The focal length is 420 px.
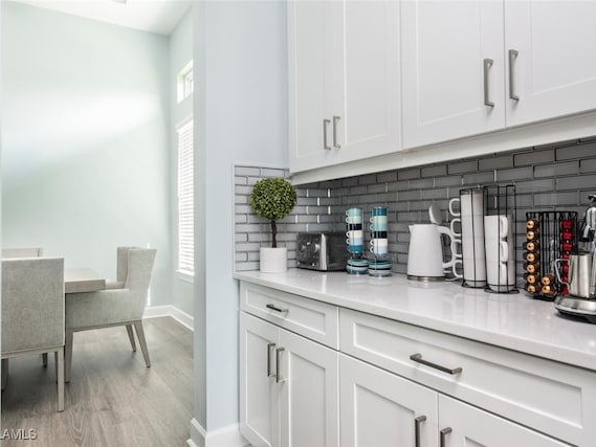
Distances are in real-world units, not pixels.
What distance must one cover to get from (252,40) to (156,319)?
3.82 m

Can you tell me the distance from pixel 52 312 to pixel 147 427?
0.89 m

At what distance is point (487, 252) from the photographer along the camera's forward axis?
4.44 feet

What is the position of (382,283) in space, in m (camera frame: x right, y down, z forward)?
(0.33, 0.23, 1.62)

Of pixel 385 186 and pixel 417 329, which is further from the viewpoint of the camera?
pixel 385 186

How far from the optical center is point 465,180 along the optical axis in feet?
5.34

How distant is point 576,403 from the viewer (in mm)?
744

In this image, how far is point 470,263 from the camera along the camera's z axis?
1.42 meters

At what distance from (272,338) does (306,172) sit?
0.84 m

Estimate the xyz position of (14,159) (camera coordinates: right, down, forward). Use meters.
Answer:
(-3.04, -0.68, 4.47)

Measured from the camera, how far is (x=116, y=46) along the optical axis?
4966 mm

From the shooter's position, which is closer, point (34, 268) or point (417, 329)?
point (417, 329)

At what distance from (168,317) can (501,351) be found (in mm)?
4736

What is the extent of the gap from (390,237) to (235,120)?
95cm

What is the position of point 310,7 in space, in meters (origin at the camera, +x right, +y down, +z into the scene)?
(0.06, -1.00, 1.93)

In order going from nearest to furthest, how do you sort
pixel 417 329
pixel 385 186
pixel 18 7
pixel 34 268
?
pixel 417 329
pixel 385 186
pixel 34 268
pixel 18 7

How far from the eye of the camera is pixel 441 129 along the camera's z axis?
1341 millimetres

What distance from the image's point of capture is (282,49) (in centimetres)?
221

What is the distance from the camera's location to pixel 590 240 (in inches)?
41.6

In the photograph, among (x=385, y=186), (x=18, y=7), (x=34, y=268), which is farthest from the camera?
(x=18, y=7)

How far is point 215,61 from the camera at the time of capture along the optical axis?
2.01 m

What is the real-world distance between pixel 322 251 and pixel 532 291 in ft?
3.16

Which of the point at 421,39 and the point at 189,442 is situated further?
the point at 189,442
